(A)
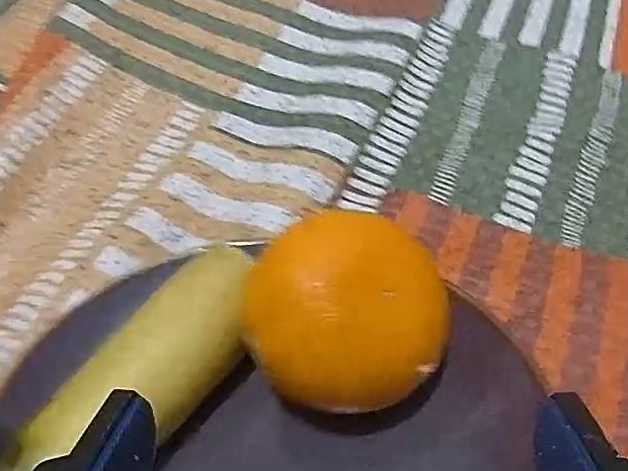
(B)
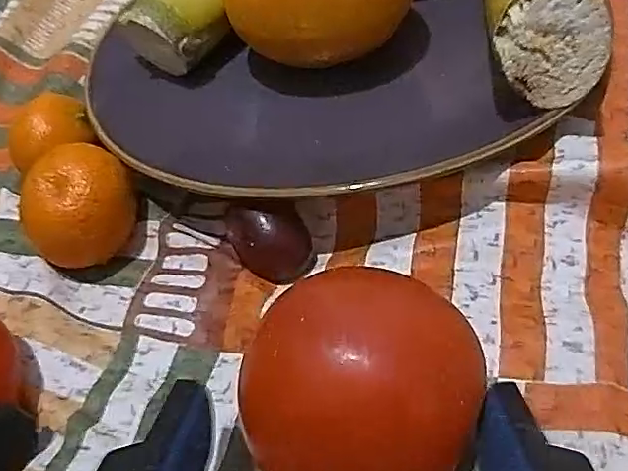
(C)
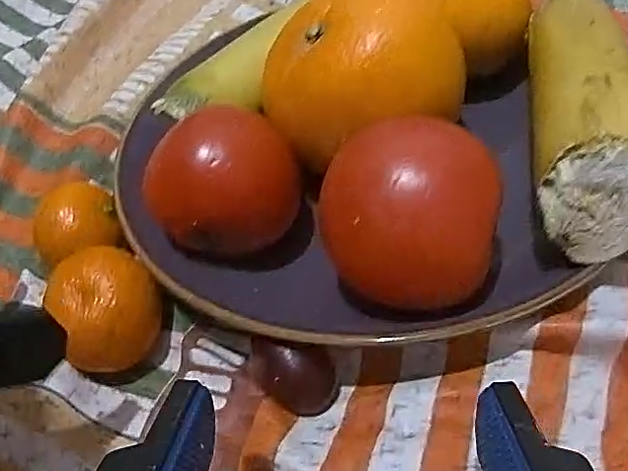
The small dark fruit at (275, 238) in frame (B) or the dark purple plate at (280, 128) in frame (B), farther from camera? the dark purple plate
